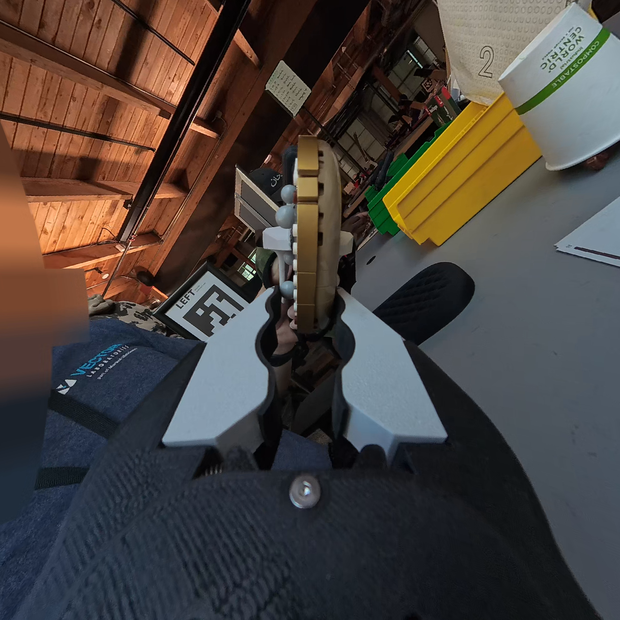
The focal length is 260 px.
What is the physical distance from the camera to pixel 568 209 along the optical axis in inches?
9.78

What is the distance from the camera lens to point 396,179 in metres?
0.848

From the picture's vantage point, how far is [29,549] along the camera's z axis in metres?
0.174

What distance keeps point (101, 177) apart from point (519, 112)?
4692 millimetres

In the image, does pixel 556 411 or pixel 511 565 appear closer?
pixel 511 565

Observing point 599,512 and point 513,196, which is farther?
point 513,196

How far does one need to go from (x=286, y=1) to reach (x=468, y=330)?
18.817 feet

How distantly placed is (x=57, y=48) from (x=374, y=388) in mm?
3727

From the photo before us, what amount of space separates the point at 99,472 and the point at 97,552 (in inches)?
0.63

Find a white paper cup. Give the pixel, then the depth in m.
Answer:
[567, 97], 0.233 m

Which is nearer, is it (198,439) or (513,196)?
(198,439)

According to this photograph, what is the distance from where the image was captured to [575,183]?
265 millimetres

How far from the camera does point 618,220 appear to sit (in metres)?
0.198

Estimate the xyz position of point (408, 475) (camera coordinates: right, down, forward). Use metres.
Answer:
(0.020, 0.034, 0.053)

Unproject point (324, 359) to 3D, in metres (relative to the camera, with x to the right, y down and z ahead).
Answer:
(0.138, 0.473, 2.501)

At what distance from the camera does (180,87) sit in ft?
11.555

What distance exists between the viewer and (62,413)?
0.847ft

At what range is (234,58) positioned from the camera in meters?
3.965
